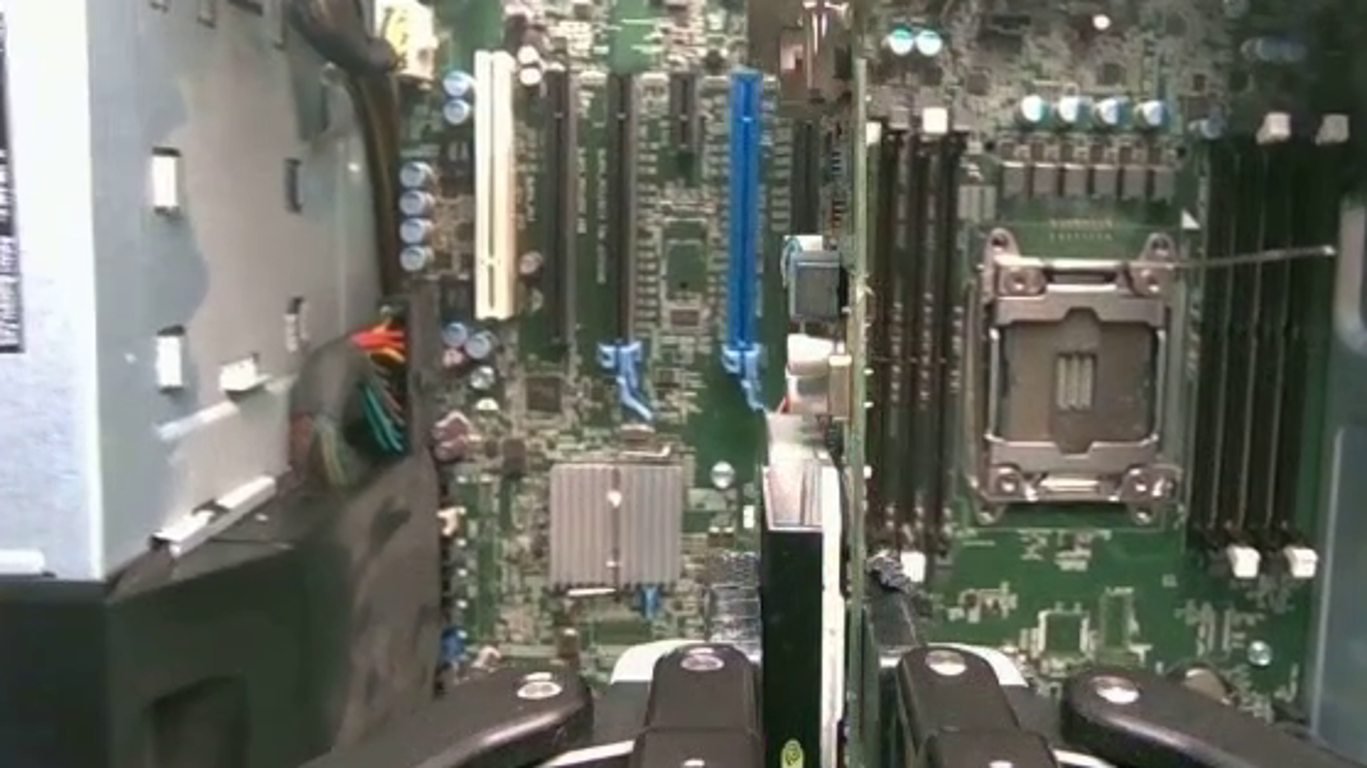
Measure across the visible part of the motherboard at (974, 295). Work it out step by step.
Actual span ≈ 31.8 cm
Edges: (405, 274), (1327, 309)
Apparent span = √((1327 − 405)² + (309 − 274)²) = 923 px
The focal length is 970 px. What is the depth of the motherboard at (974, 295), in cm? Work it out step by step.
Depth = focal length × actual span ÷ apparent span = 970 × 31.8 ÷ 923 = 33.4 cm
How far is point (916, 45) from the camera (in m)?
0.32
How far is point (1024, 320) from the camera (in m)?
0.33
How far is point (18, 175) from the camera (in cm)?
17.8
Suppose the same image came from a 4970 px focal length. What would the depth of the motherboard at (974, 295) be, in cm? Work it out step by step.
Depth = focal length × actual span ÷ apparent span = 4970 × 31.8 ÷ 923 = 171.2 cm
